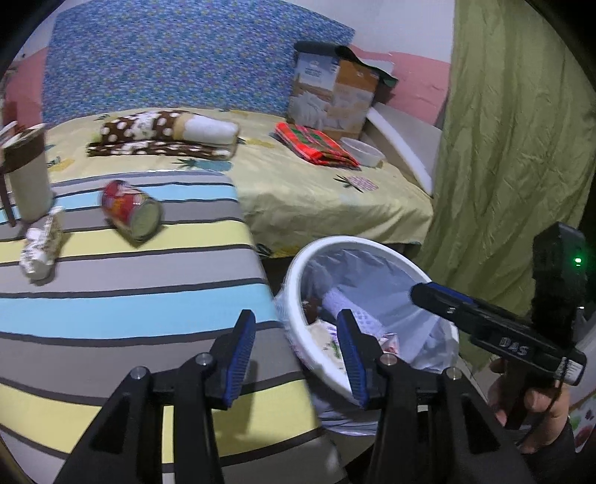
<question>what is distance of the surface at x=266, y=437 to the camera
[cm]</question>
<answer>12.5 centimetres</answer>
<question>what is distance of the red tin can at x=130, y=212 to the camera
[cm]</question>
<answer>18.7 centimetres</answer>
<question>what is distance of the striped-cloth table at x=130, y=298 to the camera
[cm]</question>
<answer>16.8 centimetres</answer>
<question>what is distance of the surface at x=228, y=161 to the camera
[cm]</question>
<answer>60.6 centimetres</answer>
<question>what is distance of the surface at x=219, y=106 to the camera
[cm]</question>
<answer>108.1 centimetres</answer>
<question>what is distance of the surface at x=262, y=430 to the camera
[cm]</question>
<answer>12.8 centimetres</answer>
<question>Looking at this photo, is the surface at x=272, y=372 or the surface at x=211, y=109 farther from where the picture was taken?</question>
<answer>the surface at x=211, y=109</answer>
